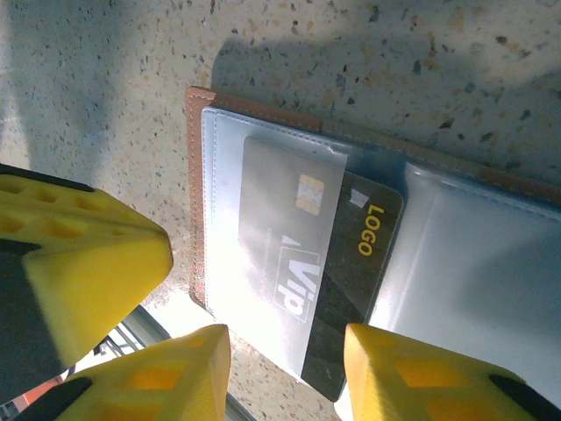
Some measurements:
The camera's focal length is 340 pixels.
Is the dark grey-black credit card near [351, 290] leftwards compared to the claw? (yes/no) No
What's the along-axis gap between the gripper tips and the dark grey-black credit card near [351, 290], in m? 0.014 m
